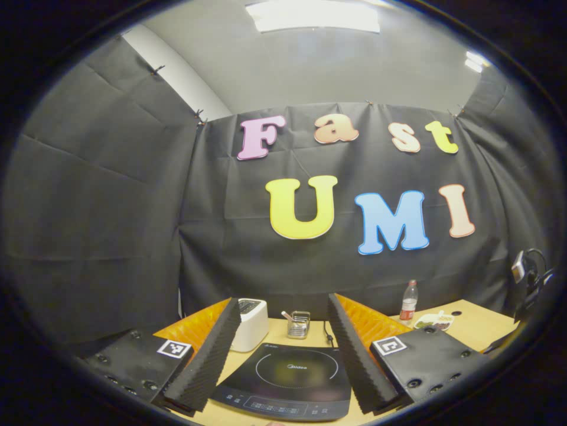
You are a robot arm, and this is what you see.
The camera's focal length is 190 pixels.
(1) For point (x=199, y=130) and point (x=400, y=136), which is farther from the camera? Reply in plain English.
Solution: Between point (x=199, y=130) and point (x=400, y=136), the greater distance from the camera belongs to point (x=199, y=130).
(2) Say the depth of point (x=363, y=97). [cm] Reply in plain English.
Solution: Point (x=363, y=97) has a depth from the camera of 202.3 cm.
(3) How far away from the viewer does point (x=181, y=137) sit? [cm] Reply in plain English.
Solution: From where the picture was taken, point (x=181, y=137) is about 102.2 cm away.
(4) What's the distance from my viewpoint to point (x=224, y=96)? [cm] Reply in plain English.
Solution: In this image, the depth of point (x=224, y=96) is roughly 213.6 cm.
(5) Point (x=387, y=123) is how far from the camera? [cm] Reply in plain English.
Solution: Point (x=387, y=123) is at a depth of 91.6 cm.
